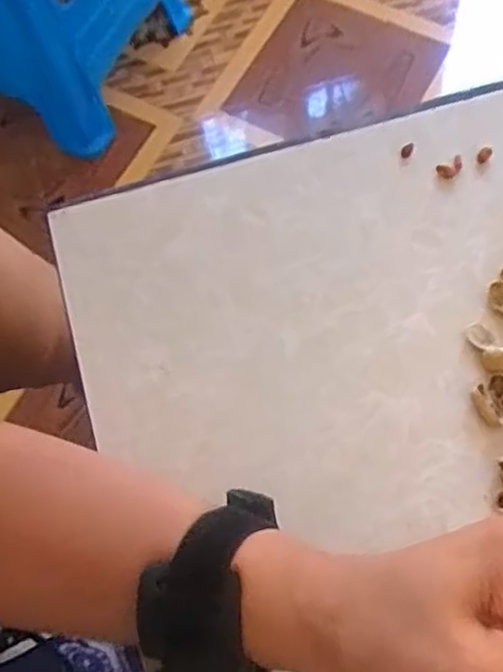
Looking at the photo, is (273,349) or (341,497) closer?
(341,497)

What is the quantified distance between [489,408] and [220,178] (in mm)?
185

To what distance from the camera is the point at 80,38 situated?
120.4cm

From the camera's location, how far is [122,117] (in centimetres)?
131.6

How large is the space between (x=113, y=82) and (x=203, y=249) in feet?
3.392

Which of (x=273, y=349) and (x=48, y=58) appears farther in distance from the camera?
(x=48, y=58)

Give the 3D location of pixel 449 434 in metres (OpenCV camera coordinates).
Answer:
(0.092, 0.046, 0.304)

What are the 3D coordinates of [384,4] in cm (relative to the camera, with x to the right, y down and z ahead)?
(26.0, -61.3, 135.8)

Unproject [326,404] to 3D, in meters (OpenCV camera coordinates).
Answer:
(0.037, 0.034, 0.320)

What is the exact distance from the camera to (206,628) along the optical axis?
22.7 centimetres

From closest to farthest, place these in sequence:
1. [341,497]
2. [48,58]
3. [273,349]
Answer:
[341,497] → [273,349] → [48,58]

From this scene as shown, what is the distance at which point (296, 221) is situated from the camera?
1.168 feet

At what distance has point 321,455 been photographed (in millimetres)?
307

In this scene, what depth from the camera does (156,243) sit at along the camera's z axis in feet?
1.192

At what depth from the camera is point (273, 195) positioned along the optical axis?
366mm

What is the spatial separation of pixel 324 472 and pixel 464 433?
0.067m

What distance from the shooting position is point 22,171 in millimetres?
1413

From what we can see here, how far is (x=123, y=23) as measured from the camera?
125.2 cm

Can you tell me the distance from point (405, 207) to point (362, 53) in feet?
3.507

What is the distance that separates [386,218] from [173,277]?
0.112m

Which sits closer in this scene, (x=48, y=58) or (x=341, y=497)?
(x=341, y=497)

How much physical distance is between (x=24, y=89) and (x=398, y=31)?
66.4cm

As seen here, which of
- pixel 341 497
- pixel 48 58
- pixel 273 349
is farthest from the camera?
pixel 48 58
